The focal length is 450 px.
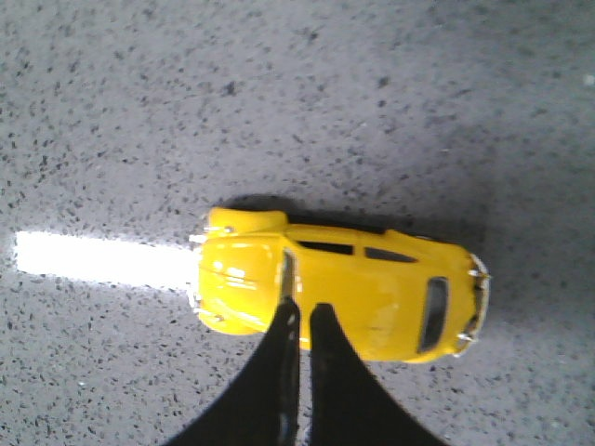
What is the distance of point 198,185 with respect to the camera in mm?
189

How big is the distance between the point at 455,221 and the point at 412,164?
2.9 centimetres

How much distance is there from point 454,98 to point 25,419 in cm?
23.0

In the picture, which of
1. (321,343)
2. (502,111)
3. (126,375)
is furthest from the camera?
(126,375)

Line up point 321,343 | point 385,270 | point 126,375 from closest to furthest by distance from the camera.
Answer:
point 321,343
point 385,270
point 126,375

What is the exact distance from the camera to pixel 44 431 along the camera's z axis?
205 mm

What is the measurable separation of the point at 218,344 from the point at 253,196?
0.214 ft

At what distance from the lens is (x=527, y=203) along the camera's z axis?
0.596 ft

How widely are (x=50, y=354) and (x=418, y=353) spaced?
15.6 cm

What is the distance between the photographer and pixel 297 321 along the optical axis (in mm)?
103

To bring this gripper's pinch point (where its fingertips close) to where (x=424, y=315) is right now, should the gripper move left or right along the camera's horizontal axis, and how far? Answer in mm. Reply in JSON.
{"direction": "right", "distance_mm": 41}

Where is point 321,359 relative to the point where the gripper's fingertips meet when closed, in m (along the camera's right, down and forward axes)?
(0.003, -0.004, -0.030)

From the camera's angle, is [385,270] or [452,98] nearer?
[385,270]

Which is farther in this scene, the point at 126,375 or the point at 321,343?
the point at 126,375

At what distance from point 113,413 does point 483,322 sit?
16.3cm

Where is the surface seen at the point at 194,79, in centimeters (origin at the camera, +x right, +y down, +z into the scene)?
(-4.3, -5.4, 18.5)

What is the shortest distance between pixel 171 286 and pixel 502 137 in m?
0.148

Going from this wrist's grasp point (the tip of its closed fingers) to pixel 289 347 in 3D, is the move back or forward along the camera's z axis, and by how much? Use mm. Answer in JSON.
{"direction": "back", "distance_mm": 26}

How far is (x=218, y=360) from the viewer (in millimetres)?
196

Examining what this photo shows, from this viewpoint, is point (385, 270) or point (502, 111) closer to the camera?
point (385, 270)

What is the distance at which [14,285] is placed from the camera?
0.198 m

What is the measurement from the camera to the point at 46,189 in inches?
7.59

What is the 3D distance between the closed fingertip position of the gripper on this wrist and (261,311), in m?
0.048

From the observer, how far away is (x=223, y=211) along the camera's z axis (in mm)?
172

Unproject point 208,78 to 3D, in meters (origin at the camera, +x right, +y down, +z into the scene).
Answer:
(-0.037, -0.054, 0.184)

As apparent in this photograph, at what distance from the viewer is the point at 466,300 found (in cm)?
16.5

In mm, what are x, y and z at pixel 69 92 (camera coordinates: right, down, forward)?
(-95, -50, 188)
